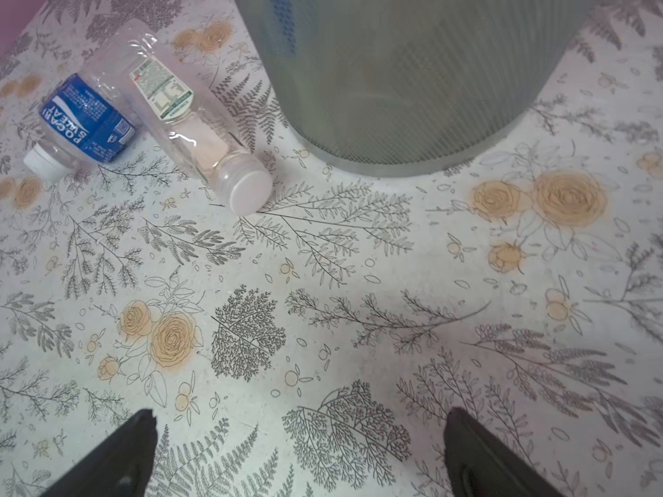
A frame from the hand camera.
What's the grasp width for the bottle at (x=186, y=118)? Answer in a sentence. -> The real-world width of the bottle at (x=186, y=118) is close to 2.2 inches.
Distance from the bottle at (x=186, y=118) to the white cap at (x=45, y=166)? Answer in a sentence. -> Taking depth into account, the white cap at (x=45, y=166) and the bottle at (x=186, y=118) are 6.3 inches apart.
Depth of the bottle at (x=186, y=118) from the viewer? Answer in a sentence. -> From the look of it, the bottle at (x=186, y=118) is 8.7 inches from the camera.
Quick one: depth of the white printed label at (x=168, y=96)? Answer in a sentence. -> In this image, the depth of the white printed label at (x=168, y=96) is roughly 8.9 inches.
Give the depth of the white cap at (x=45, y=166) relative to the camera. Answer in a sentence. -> The camera's distance to the white cap at (x=45, y=166) comes out to 10.8 inches.
